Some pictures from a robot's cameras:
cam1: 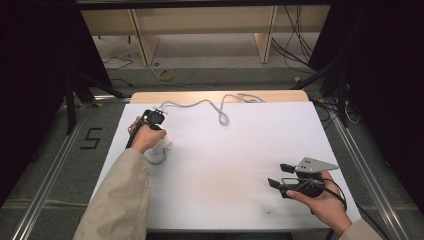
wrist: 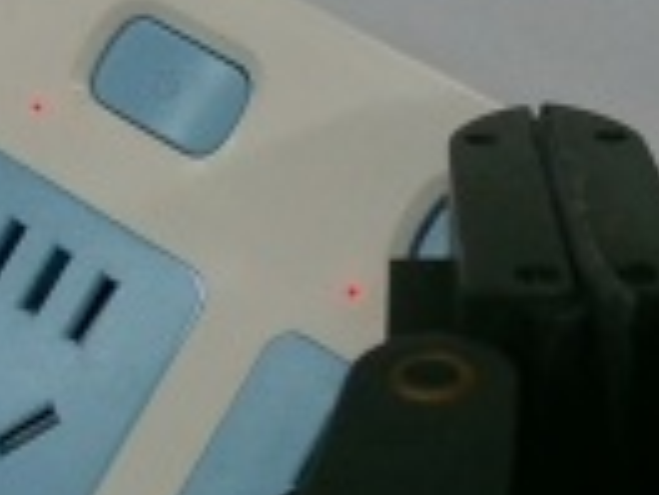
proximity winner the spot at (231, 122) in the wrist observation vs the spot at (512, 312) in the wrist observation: The spot at (512, 312) in the wrist observation.
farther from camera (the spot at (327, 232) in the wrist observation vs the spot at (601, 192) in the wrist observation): The spot at (327, 232) in the wrist observation.
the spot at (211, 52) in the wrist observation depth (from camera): 12.1 cm.
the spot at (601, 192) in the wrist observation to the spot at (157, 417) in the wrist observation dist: 5.4 cm.
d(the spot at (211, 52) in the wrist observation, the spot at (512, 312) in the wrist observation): 5.7 cm.
